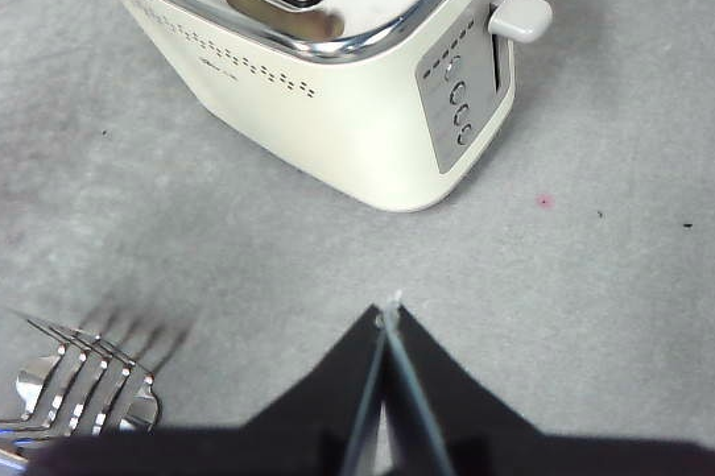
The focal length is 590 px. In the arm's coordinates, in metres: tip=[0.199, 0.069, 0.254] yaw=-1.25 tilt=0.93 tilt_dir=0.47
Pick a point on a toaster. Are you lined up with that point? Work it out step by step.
Toaster: pixel (343, 21)
Where the gripper would land if lowered vertically: (475, 466)
Error right in the image ≈ -0.037 m
Error up in the image ≈ 0.167 m
Image right, in the arm's axes = (cos(yaw), sin(yaw)) = (cos(-1.25), sin(-1.25)) = (0.315, -0.949)
Image up, in the arm's axes = (-sin(yaw), cos(yaw)) = (0.949, 0.315)
Move = error right · image right + error up · image up = -0.037 · (0.315, -0.949) + 0.167 · (0.949, 0.315) = (0.147, 0.088) m
Target = tip + move = (0.199, 0.069) + (0.147, 0.088) = (0.346, 0.157) m
Distance to move = √(0.147² + 0.088²) = 0.171 m
Lined up (within 0.02 m)? 0.171 ≥ 0.02, so no
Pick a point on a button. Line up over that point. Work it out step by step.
Button: pixel (458, 94)
Where the gripper would land if lowered vertically: (475, 466)
Error right in the image ≈ 0.010 m, ignoring height (the point only appears left of the landing spot because of the viewpoint)
Error up in the image ≈ 0.182 m
Image right, in the arm's axes = (cos(yaw), sin(yaw)) = (cos(-1.25), sin(-1.25)) = (0.315, -0.949)
Image up, in the arm's axes = (-sin(yaw), cos(yaw)) = (0.949, 0.315)
Move = error right · image right + error up · image up = 0.010 · (0.315, -0.949) + 0.182 · (0.949, 0.315) = (0.176, 0.048) m
Target = tip + move = (0.199, 0.069) + (0.176, 0.048) = (0.375, 0.117) m
Distance to move = √(0.176² + 0.048²) = 0.182 m
Already lined up (within 0.02 m)? 0.182 ≥ 0.02, so no
